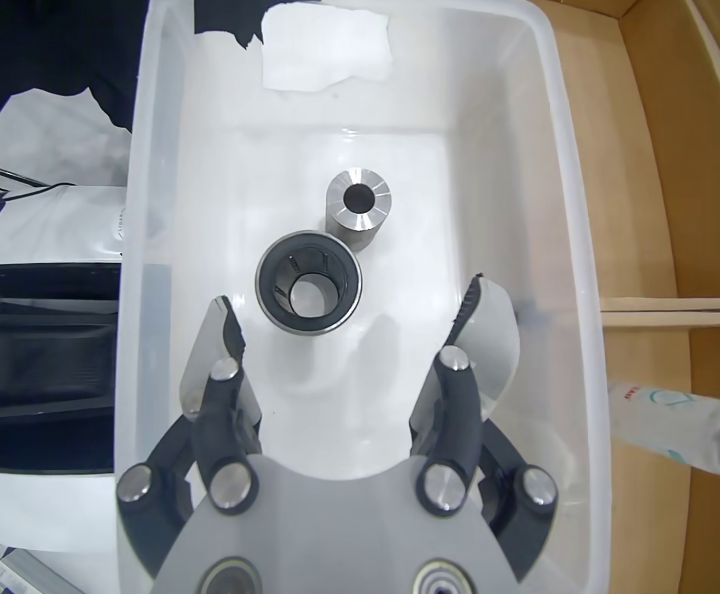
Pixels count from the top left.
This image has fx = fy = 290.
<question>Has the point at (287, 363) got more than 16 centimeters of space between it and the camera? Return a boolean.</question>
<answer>true</answer>
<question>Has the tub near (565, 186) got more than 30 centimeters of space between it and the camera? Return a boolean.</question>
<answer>false</answer>
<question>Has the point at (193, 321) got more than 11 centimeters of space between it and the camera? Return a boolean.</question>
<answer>true</answer>
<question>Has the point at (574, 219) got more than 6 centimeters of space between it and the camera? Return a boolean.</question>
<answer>true</answer>
